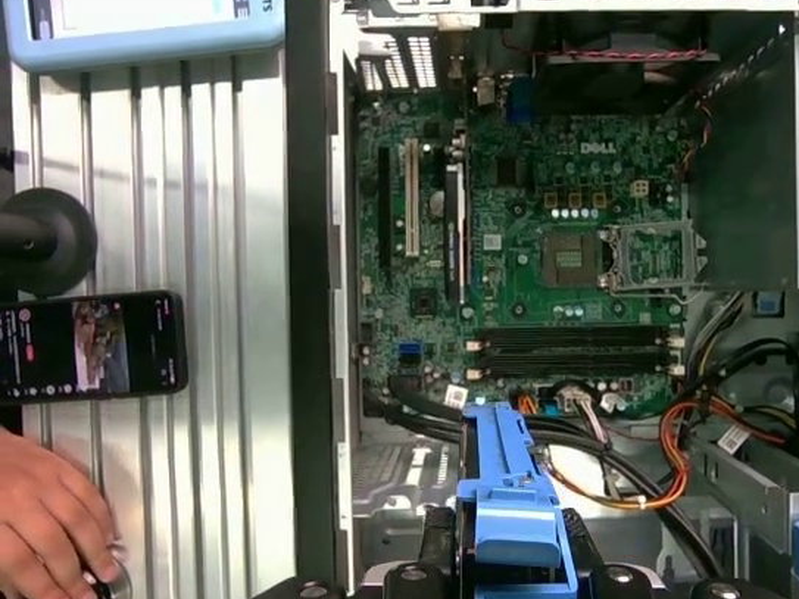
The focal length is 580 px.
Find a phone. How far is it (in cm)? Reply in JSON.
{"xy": [112, 346], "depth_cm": 44.2}
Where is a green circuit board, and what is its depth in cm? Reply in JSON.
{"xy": [551, 181], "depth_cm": 43.8}
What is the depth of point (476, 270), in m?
0.44
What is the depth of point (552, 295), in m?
0.44
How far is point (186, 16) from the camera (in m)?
0.42
